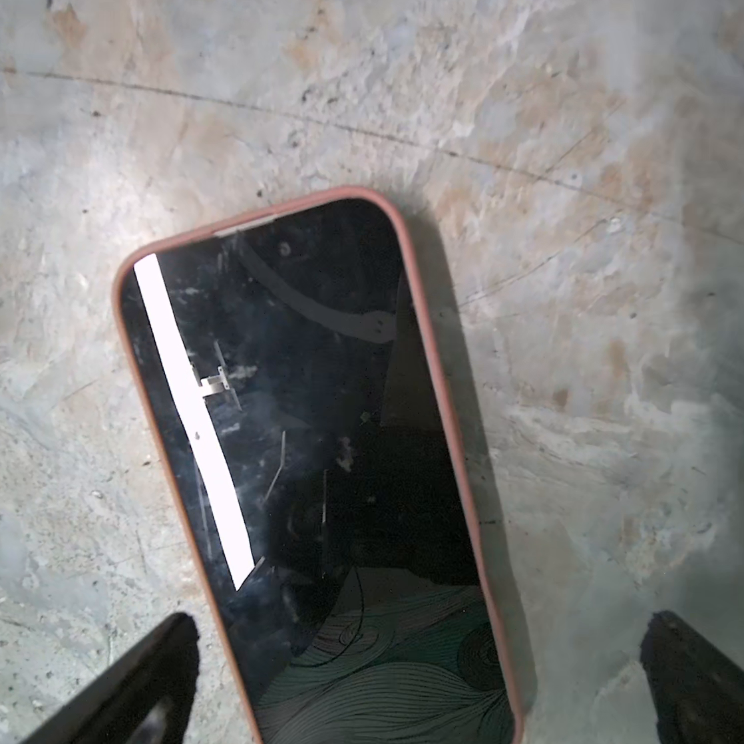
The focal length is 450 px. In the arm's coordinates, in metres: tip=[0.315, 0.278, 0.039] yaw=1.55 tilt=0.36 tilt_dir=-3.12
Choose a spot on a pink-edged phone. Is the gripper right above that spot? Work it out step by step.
Pink-edged phone: at (311, 487)
Going straight down, the gripper lands at: (411, 576)
Gap right in the picture ≈ -0.025 m
Gap up in the picture ≈ 0.022 m
Picture right, in the arm's axes = (cos(yaw), sin(yaw)) = (cos(1.55), sin(1.55)) = (0.021, 1.000)
Picture up, in the arm's axes = (-sin(yaw), cos(yaw)) = (-1.000, 0.021)
Move = gap right · picture right + gap up · picture up = -0.025 · (0.021, 1.000) + 0.022 · (-1.000, 0.021) = (-0.023, -0.025) m
New position = tip + move = (0.315, 0.278) + (-0.023, -0.025) = (0.292, 0.253) m
Length of the move = √((-0.023)² + (-0.025)²) = 0.034 m
Lined up (within 0.02 m)? 0.034 ≥ 0.02, so no
